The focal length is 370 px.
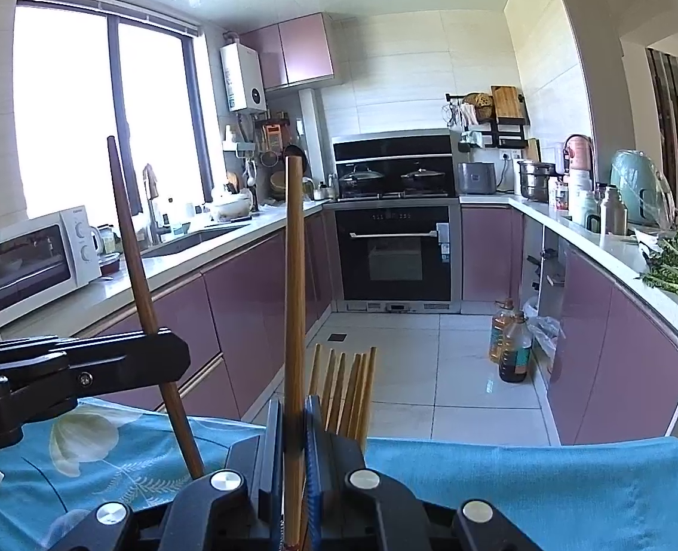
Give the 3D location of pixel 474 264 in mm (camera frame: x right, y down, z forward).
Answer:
(901, -89, 2320)

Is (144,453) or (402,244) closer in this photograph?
(144,453)

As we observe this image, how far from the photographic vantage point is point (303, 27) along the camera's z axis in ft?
7.640

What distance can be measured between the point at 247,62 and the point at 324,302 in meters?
1.862

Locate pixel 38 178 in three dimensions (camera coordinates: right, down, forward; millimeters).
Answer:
(-1214, -454, 1105)

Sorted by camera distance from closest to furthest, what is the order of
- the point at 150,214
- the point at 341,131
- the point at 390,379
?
1. the point at 150,214
2. the point at 390,379
3. the point at 341,131

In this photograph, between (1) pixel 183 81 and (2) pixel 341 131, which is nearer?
(1) pixel 183 81

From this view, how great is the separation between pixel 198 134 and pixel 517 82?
7.891ft

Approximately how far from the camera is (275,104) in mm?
2797

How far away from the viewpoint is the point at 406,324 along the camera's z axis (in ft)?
7.793

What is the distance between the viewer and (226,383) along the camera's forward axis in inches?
51.44

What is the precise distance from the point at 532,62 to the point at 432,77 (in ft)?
2.681

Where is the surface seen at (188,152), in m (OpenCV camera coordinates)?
(-0.967, -0.843, 2.197)

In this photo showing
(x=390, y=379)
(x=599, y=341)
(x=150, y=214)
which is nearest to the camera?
(x=599, y=341)

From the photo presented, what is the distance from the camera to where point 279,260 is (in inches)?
73.91

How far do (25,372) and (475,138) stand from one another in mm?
2879

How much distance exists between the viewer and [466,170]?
2272 mm

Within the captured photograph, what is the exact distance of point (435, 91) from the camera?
251.8 cm

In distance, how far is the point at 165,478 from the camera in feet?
1.065

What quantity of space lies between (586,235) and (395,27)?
235.0cm

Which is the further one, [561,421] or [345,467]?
[561,421]

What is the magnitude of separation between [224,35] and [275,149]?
1.036 m

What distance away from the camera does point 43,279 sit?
0.755 metres
